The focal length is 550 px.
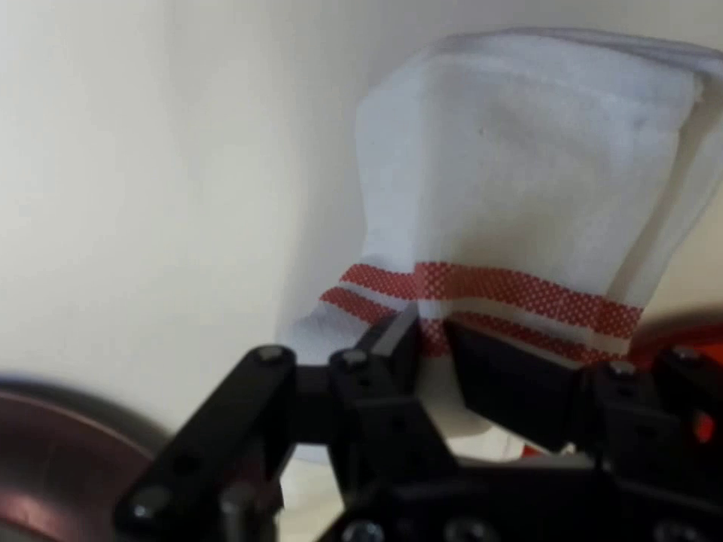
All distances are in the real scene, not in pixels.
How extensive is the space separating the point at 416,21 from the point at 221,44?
95 mm

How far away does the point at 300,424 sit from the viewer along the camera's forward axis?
0.336 ft

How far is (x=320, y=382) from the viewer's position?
4.67 inches

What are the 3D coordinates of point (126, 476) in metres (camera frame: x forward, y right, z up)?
(0.314, -0.137, -0.120)

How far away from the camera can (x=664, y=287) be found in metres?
0.332

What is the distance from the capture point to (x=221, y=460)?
9.1 cm

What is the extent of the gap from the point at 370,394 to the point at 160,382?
25.3 centimetres

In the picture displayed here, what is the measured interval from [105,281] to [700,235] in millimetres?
334

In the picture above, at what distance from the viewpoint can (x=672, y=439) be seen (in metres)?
0.096

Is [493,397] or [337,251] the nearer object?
[493,397]

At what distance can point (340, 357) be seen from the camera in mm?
125

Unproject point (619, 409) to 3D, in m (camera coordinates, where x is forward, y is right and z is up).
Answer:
(0.106, 0.047, -0.026)

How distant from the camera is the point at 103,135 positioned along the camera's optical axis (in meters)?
0.273

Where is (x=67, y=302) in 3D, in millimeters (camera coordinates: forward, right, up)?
(304, -168, -18)

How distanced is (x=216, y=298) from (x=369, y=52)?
156 mm

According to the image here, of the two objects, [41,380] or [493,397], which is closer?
[493,397]

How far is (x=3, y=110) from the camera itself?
26.4 cm

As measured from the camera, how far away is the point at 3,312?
0.994ft

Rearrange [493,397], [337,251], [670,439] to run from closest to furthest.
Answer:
[670,439]
[493,397]
[337,251]

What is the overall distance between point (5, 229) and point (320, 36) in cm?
19.6

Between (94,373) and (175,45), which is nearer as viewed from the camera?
(175,45)

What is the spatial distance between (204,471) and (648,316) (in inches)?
12.31

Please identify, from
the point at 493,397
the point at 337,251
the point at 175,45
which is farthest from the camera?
the point at 337,251
